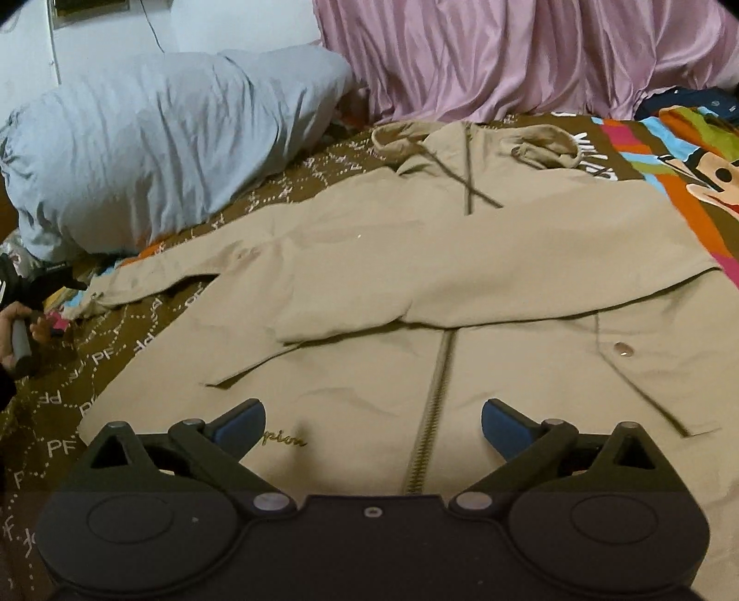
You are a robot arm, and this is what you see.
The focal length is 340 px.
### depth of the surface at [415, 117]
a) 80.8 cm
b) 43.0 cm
a

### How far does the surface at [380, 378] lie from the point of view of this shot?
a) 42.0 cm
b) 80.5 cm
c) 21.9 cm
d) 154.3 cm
c

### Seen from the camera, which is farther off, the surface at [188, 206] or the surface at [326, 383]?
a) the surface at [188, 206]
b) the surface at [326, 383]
a

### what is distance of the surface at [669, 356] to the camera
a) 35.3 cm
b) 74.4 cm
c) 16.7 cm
c

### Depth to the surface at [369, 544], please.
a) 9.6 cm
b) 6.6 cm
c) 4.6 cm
c

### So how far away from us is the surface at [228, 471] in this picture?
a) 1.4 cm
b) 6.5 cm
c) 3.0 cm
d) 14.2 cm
b

